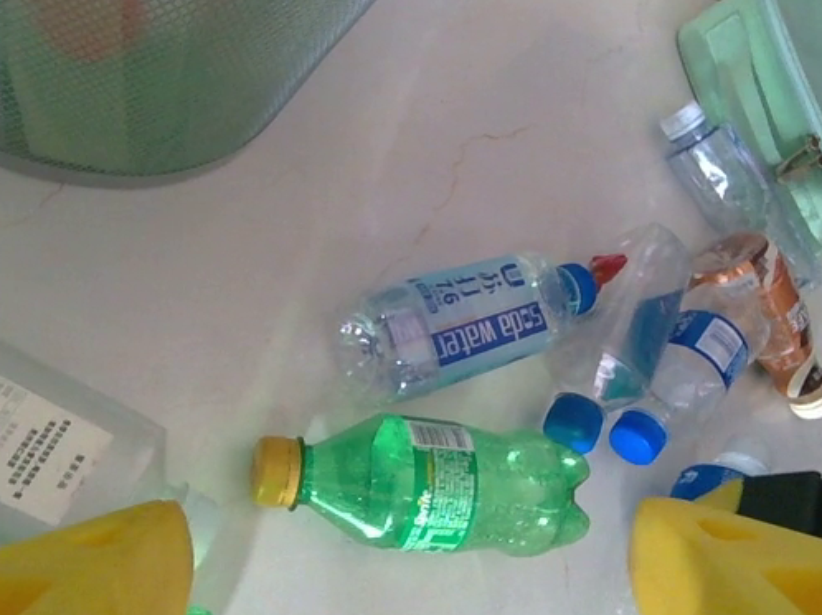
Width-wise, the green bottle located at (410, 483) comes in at 5.6 cm.
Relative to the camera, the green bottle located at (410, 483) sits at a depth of 27.5 cm.
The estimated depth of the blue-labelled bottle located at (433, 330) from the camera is 30.1 cm.
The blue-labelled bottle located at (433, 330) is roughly 5.3 cm across.
